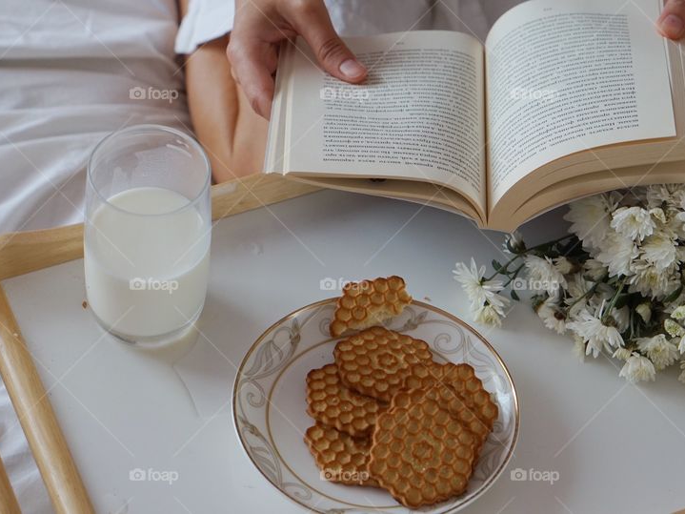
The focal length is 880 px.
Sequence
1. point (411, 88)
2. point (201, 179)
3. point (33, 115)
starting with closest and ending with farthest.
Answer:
point (201, 179)
point (411, 88)
point (33, 115)

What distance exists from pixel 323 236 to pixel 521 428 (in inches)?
11.8

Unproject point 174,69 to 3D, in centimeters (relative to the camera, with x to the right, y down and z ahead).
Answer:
(-25, -28, 131)

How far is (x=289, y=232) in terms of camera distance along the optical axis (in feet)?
3.22

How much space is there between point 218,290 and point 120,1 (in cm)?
60

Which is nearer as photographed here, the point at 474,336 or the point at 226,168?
the point at 474,336

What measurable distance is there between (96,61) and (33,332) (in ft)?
1.77

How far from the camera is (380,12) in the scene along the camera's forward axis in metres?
1.23

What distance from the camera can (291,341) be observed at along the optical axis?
0.86 m

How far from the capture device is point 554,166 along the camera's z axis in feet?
2.83

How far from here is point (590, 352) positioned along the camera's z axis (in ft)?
2.96

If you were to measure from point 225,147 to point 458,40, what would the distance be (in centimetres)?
36

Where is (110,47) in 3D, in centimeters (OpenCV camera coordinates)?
(-33, -30, 125)

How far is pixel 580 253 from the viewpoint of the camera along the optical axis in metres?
0.96

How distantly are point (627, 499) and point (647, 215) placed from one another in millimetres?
268

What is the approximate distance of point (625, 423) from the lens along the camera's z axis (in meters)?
0.86

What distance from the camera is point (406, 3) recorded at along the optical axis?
125 cm

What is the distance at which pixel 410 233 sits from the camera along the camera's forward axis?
99 centimetres

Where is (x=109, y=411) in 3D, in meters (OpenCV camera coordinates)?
(-0.22, 0.14, 0.81)

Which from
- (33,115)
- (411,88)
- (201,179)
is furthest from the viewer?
(33,115)

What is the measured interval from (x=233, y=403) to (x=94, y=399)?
0.14 m

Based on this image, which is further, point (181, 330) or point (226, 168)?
point (226, 168)

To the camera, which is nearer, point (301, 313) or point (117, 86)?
point (301, 313)
